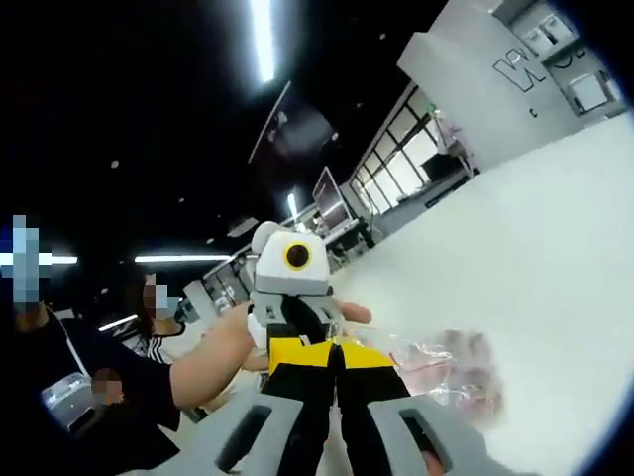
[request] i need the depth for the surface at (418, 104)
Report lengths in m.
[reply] 2.880
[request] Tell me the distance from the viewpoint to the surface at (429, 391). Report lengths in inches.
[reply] 4.4
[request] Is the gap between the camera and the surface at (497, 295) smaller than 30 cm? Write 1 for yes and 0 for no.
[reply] 1
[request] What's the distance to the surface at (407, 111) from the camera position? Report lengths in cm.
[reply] 320.1
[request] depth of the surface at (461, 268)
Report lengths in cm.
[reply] 25.1
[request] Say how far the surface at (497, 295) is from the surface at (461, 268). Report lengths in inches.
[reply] 4.1
